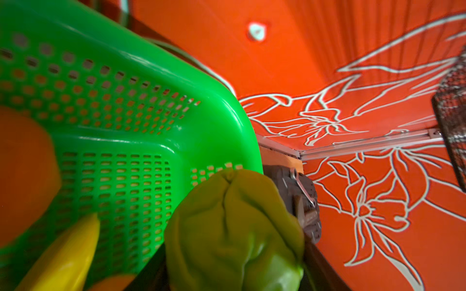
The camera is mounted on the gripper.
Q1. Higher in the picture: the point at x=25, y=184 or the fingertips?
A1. the point at x=25, y=184

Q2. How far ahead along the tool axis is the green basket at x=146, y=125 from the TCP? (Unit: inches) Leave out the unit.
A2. 3.3

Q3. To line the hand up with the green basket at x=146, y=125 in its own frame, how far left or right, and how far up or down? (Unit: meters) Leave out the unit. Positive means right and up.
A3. (-0.084, 0.029)

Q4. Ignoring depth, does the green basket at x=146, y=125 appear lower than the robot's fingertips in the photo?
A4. no

